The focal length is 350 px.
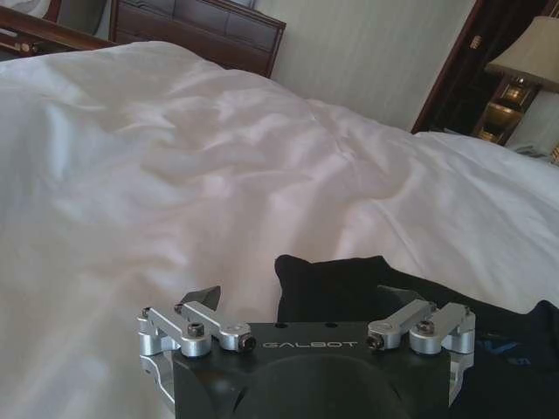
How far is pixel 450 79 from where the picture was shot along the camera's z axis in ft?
10.250

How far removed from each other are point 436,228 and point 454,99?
10.800 ft

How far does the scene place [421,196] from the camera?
535mm

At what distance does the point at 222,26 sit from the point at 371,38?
4.470 feet

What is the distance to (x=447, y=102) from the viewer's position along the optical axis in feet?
10.500

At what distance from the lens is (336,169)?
485 millimetres

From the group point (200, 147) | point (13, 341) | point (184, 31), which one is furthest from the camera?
point (184, 31)

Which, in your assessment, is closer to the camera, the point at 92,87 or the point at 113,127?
the point at 113,127

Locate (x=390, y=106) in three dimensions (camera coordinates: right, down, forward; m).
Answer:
(1.045, -1.040, 3.298)

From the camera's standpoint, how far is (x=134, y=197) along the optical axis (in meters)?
0.282

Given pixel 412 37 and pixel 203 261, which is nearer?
pixel 203 261

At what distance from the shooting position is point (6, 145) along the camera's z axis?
23.8cm

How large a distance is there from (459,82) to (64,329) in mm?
3643

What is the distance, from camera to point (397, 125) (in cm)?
339.1

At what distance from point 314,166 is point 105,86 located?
0.300 metres

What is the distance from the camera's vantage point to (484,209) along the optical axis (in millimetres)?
593

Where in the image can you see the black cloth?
[367,284]

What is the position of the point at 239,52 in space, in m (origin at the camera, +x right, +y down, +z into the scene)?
(-0.305, -1.169, 2.479)
